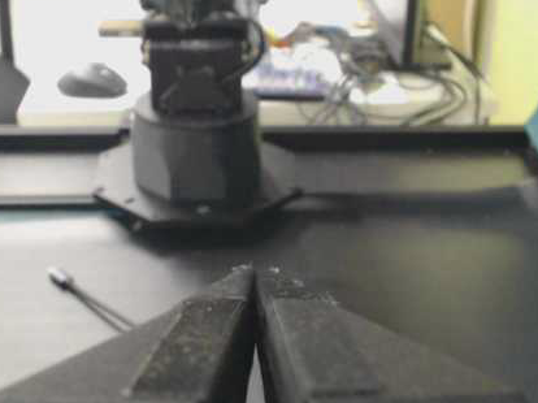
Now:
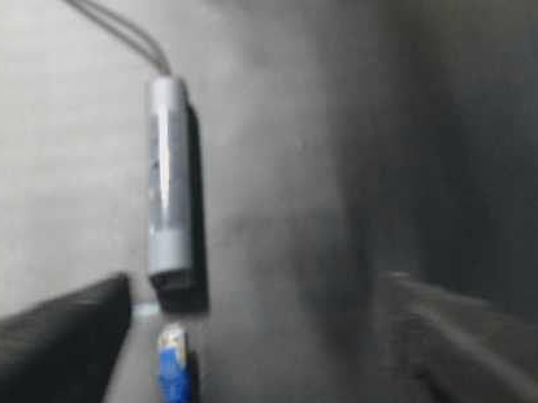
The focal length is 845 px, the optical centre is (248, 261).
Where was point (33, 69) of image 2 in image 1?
[56, 355]
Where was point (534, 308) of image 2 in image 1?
out of view
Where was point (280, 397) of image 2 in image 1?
out of view
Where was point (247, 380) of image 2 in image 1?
out of view
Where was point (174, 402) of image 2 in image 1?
out of view
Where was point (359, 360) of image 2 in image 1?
out of view
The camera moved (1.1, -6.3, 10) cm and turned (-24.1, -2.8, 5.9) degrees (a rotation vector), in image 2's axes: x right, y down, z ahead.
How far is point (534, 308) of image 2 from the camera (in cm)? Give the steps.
Same point in image 1: out of view, so can't triangulate
Depth ≈ 37.5 cm
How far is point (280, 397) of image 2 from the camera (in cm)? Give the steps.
Same point in image 1: out of view, so can't triangulate
Depth ≈ 36.1 cm
